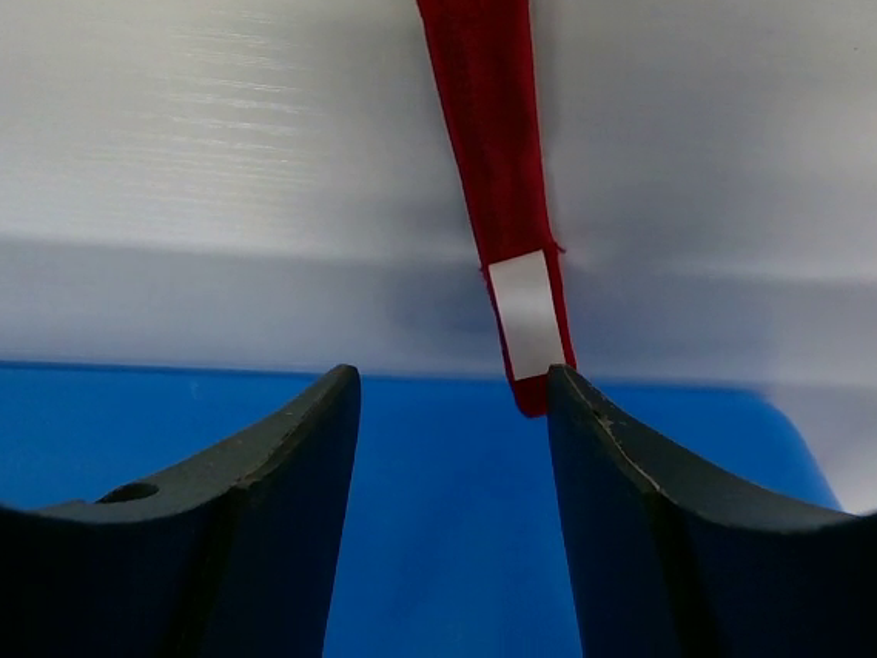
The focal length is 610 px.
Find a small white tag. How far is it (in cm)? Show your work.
Position in the image: (526, 316)
Opposite edges: (499, 322), (553, 310)
Apparent span = √((553 - 499)² + (322 - 310)²) = 55 px
Physical span ≈ 1.4 cm
Depth = focal length × physical span / apparent span = 610 × 1.4 / 55 = 15.5 cm
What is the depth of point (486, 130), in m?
0.12
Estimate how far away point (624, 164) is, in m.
0.12
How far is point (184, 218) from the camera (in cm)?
13.8
